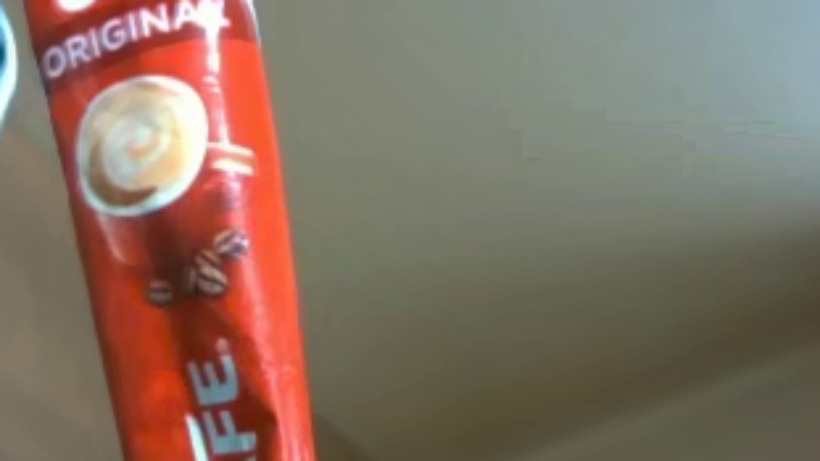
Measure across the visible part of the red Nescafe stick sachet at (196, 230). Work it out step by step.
Physical size ~ 2.1 cm
Endpoints: (80, 254), (285, 213)
Size in pixels = sqrt((285 - 80)**2 + (254 - 213)**2) = 209 px
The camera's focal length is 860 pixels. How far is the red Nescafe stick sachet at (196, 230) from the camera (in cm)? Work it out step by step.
Distance = focal length * physical size / size in pixels = 860 * 2.1 / 209 = 8.6 cm
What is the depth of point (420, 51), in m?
0.53
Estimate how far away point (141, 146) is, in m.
0.08
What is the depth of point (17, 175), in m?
0.51
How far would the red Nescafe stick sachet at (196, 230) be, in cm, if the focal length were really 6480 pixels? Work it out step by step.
Distance = focal length * physical size / size in pixels = 6480 * 2.1 / 209 = 65.1 cm
